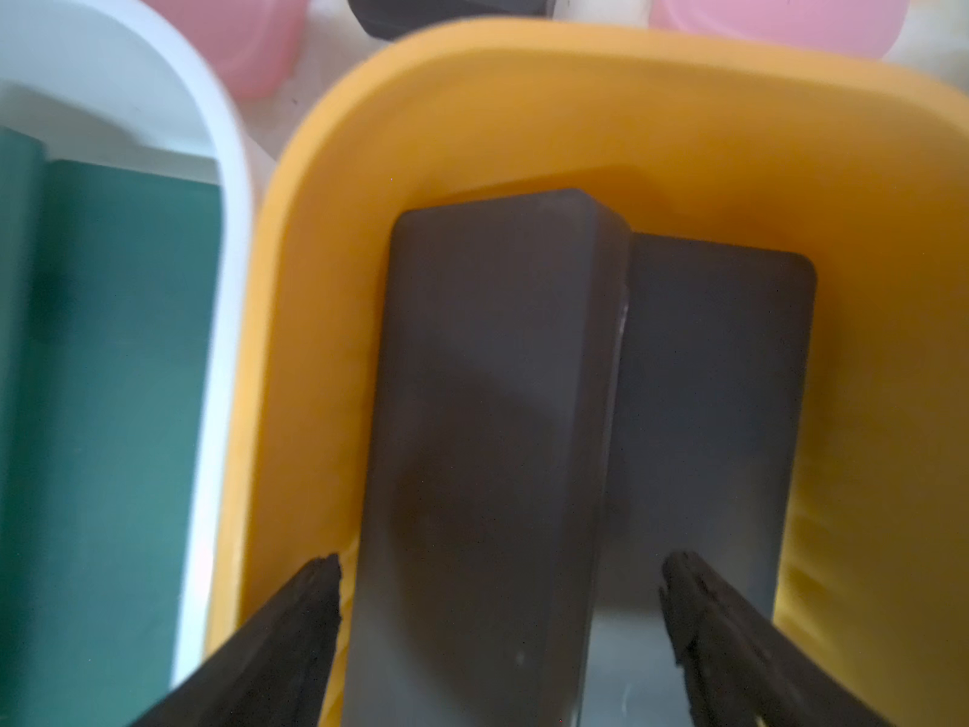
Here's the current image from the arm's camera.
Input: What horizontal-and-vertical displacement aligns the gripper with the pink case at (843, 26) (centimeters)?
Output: Shift it 10.5 cm to the right and 11.9 cm up.
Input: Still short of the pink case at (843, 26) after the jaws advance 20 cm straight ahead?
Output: no
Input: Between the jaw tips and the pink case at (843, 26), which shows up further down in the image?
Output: In the image, the jaw tips appear further down.
